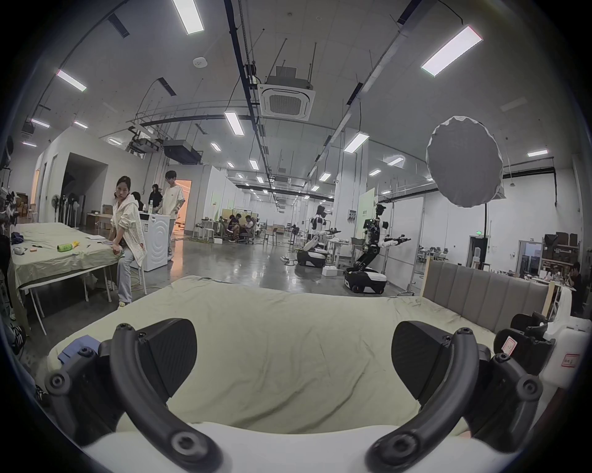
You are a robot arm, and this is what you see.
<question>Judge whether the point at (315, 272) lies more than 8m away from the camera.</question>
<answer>No</answer>
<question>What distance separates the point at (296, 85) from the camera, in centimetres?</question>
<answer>Approx. 234.1cm</answer>
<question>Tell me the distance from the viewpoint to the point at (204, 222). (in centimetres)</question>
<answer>Approx. 624.3cm</answer>
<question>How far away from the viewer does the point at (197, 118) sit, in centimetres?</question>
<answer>Approx. 376.9cm</answer>
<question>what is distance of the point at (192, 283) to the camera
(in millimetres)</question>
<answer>Approx. 997mm</answer>
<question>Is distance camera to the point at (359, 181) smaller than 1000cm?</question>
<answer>Yes</answer>
